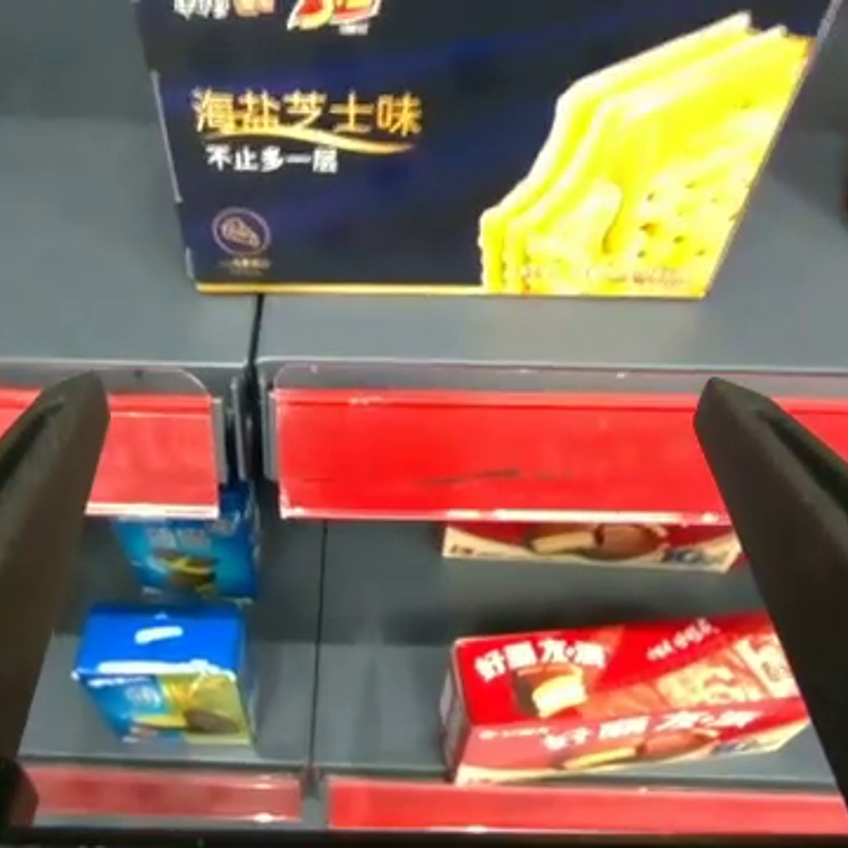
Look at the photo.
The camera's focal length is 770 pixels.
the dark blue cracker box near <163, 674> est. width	0.10 meters
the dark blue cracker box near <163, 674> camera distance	0.46 meters
